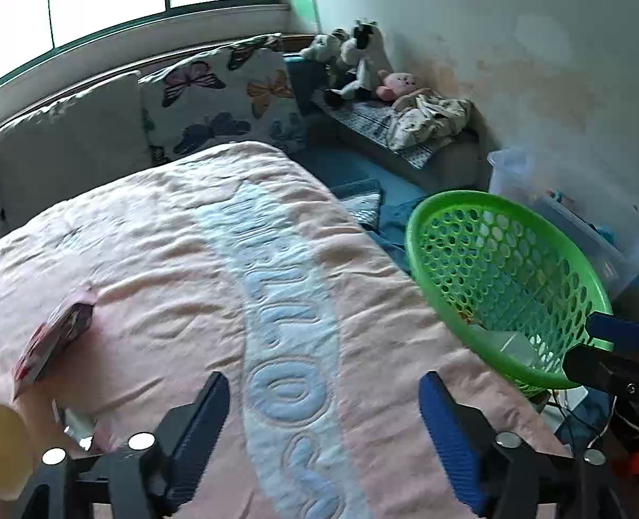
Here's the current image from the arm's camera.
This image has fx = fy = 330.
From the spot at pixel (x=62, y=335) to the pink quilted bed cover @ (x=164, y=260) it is 5.2 inches.
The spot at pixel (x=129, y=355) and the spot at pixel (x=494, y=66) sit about 44.6 inches from each other.
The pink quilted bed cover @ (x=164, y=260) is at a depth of 12.0 inches.
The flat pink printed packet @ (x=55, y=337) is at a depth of 7.4 inches.
